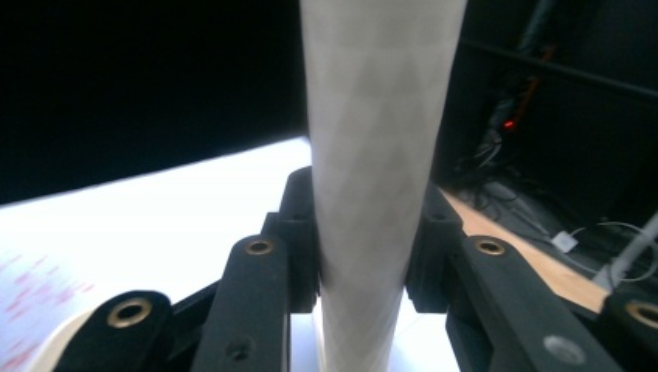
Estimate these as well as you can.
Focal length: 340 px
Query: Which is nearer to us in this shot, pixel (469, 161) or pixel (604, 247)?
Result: pixel (604, 247)
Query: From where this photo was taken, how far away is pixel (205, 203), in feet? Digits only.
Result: 1.1
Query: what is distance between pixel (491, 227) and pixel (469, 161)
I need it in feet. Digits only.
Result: 4.5
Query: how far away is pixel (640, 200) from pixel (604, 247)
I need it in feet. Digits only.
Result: 0.8
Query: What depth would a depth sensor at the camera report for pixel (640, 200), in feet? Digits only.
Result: 4.0
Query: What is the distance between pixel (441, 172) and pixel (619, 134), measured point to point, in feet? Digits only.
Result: 2.2
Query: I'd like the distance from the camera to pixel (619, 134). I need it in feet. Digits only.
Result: 4.2
